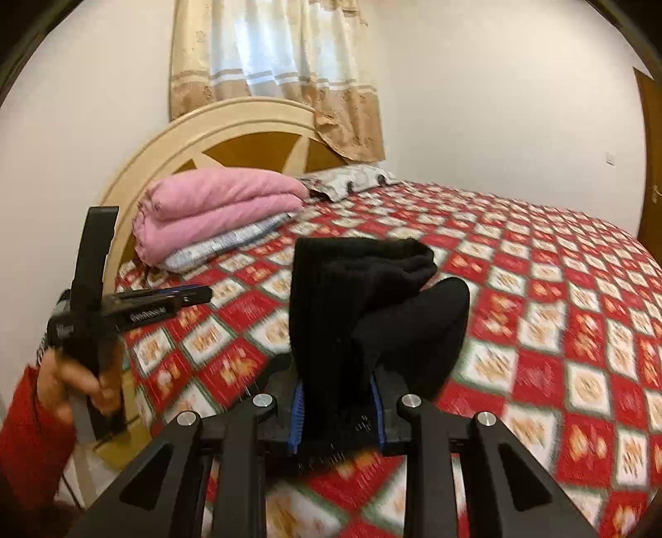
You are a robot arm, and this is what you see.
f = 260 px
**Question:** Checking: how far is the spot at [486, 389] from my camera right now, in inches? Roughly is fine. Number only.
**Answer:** 10

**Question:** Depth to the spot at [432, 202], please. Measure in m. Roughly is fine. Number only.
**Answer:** 0.97

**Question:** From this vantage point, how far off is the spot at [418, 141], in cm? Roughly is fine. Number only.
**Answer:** 182

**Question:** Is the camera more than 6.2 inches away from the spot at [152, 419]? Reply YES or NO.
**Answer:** YES

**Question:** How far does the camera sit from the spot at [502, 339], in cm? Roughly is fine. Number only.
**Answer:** 31

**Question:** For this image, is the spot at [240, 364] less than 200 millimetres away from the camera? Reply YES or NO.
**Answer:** NO

